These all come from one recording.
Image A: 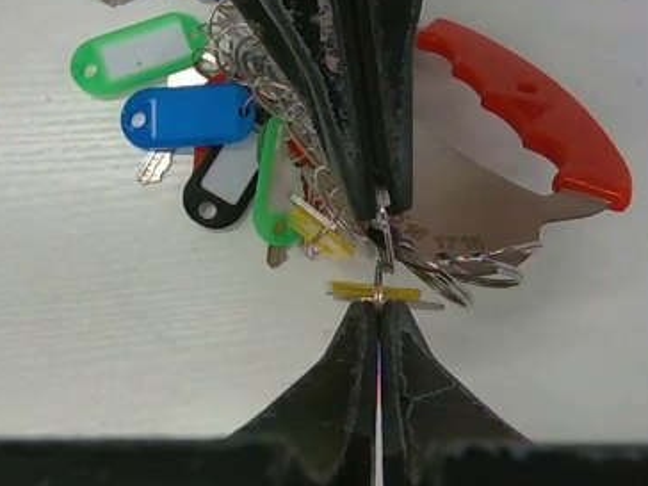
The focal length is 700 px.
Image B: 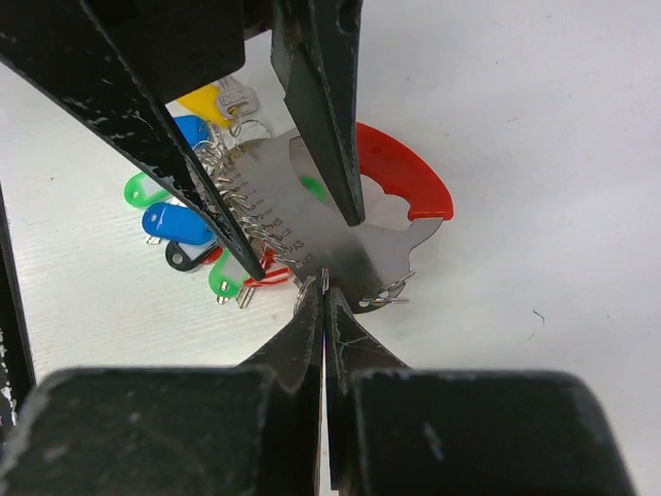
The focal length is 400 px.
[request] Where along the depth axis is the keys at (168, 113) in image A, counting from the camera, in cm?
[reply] 24.3 cm.
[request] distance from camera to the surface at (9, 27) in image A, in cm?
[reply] 25.5 cm.
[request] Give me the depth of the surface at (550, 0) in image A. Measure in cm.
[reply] 25.9 cm.
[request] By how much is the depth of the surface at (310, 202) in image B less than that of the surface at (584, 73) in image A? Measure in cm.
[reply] 8.7 cm.
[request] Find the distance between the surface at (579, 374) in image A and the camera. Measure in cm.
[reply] 25.0 cm.
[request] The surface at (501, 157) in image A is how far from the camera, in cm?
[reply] 25.5 cm.
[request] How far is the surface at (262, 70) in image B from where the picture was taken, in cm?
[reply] 25.5 cm.
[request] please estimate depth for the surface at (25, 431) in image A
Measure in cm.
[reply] 24.6 cm.
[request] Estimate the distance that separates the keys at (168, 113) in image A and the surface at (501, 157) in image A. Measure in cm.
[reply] 12.0 cm.
